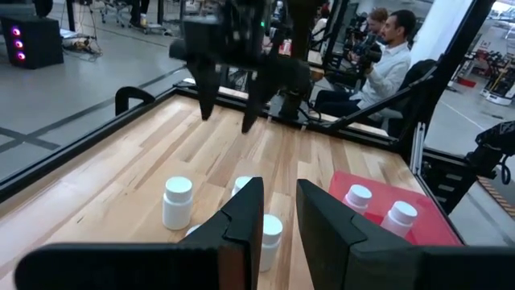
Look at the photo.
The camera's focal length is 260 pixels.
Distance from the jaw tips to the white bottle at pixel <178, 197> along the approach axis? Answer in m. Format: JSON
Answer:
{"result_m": 0.21}
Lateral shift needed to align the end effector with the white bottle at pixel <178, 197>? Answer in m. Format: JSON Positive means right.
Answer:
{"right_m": -0.12}
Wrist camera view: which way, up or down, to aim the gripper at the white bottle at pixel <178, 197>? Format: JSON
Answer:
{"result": "down"}
